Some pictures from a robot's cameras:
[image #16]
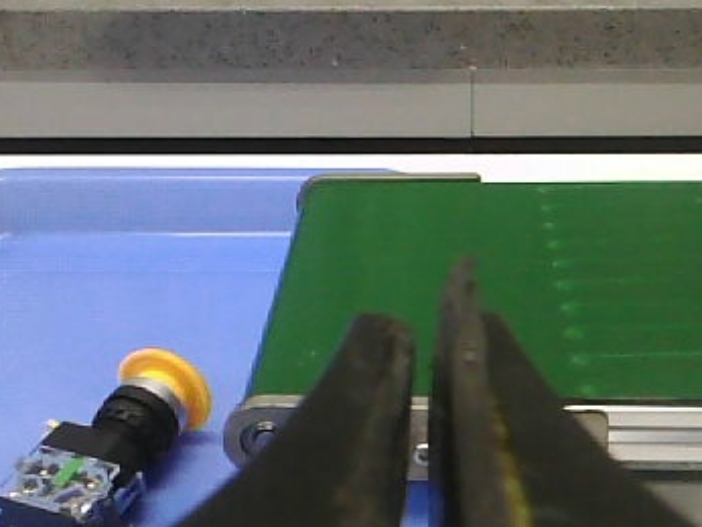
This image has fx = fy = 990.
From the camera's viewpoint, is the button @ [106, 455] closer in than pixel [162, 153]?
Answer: yes
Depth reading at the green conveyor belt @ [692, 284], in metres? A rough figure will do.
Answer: Somewhere near 0.36 m.
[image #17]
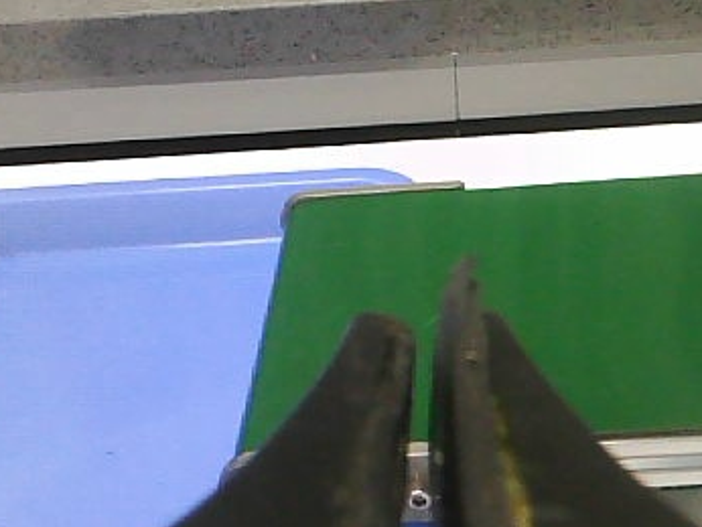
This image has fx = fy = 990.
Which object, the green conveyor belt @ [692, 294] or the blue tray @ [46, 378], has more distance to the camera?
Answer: It's the blue tray.
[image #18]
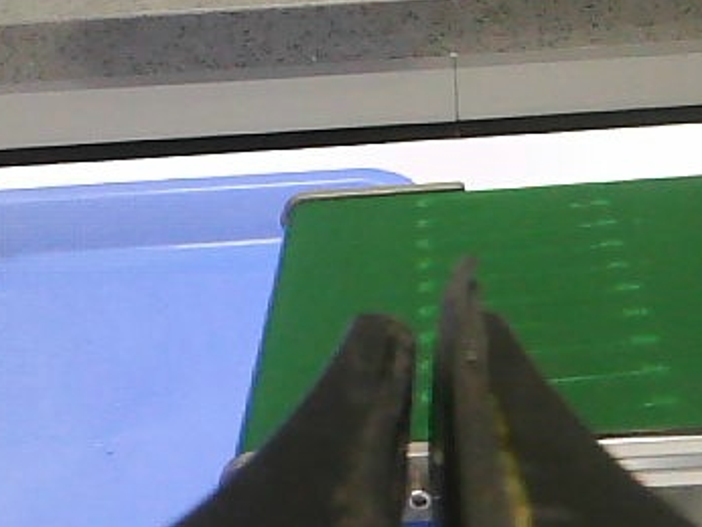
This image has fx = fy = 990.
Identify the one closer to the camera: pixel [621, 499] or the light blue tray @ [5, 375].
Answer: The nearer one is pixel [621, 499].
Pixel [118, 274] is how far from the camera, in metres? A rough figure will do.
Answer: It's about 0.52 m away.
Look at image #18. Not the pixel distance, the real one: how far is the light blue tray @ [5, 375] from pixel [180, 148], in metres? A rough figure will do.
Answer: It's about 0.21 m.
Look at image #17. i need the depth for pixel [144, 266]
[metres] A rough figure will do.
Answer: Looks like 0.53 m.
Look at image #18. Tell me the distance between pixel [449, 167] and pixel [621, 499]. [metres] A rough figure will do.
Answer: approx 0.52 m
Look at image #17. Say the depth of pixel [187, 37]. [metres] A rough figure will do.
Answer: Approximately 0.59 m.
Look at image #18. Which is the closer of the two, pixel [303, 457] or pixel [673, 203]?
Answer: That's pixel [303, 457].
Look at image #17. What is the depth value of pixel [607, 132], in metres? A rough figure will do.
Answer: Depth: 0.60 m.
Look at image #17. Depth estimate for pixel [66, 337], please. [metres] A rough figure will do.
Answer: Looks like 0.48 m.
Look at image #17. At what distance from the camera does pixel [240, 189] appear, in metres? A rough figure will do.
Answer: Roughly 0.53 m.
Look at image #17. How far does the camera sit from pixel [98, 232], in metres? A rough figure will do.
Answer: Its depth is about 0.54 m.
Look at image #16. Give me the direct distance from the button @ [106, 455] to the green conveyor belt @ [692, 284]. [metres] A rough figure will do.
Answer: Roughly 0.21 m in a straight line.
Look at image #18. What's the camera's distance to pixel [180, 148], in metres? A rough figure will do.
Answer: It's roughly 0.64 m from the lens.
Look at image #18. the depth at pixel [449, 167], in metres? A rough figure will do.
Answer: The depth is 0.58 m.
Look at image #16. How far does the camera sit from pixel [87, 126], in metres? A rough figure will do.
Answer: Roughly 0.64 m.
